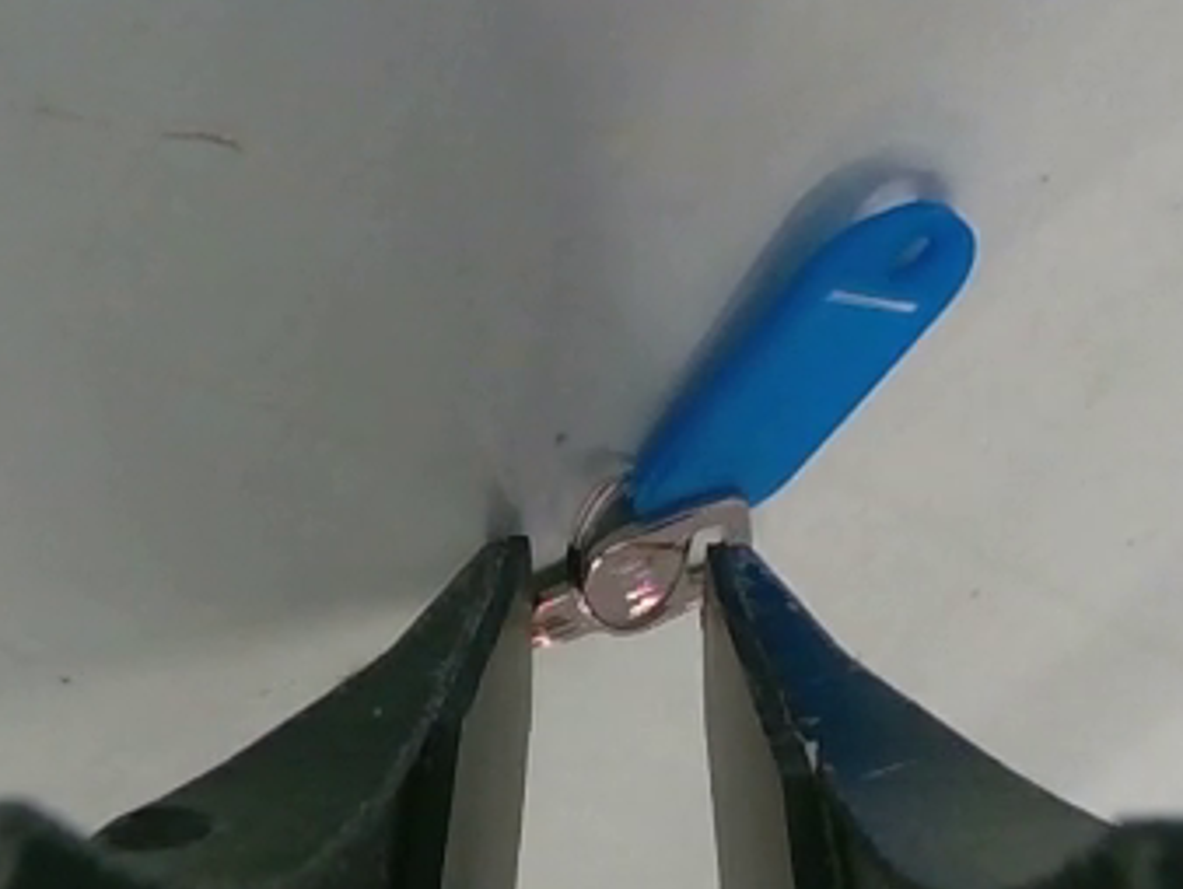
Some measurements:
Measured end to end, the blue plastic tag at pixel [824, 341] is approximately 4.4 cm.
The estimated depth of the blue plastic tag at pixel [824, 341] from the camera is 13.9 cm.
